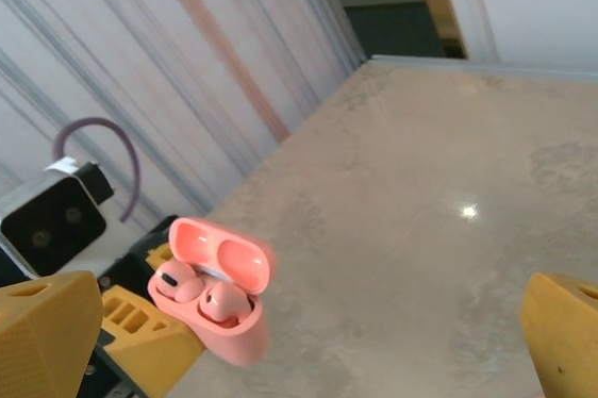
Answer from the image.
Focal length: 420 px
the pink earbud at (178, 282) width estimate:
2.0 cm.
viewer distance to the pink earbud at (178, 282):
17.8 cm.
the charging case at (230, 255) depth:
17.8 cm.
